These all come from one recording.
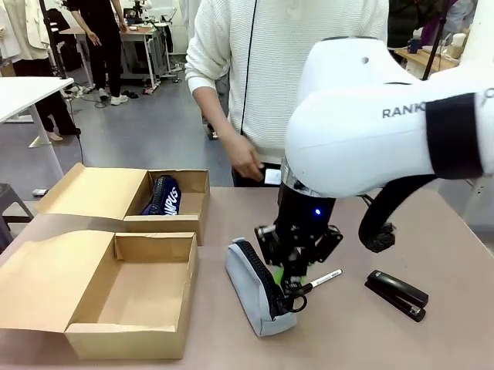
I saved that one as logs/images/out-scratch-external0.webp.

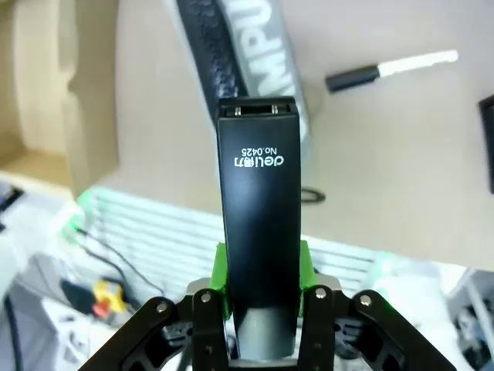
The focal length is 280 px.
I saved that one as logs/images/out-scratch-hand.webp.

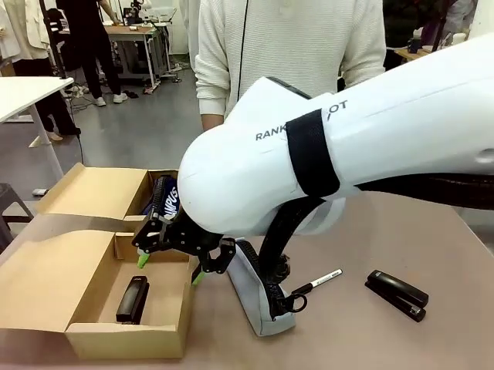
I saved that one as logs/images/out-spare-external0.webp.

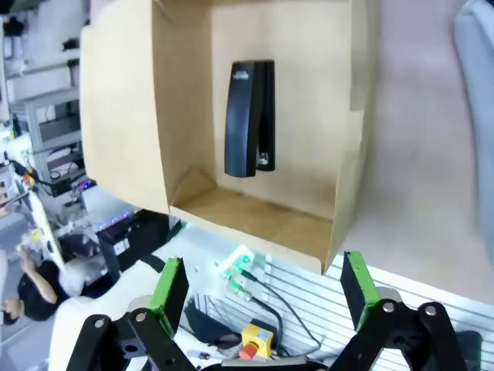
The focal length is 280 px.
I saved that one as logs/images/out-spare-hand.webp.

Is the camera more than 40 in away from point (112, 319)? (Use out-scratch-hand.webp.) No.
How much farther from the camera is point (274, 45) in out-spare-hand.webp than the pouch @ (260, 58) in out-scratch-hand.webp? 2.0 in.
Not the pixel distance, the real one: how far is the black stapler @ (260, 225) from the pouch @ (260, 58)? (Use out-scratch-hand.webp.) ~5.8 in.
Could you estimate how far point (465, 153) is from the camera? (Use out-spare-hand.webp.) ~7.5 in.
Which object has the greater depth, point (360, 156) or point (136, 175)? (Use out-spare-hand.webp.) Point (136, 175).
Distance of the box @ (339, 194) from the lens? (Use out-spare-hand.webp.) ~7.5 in.
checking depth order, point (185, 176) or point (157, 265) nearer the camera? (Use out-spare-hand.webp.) Point (185, 176).
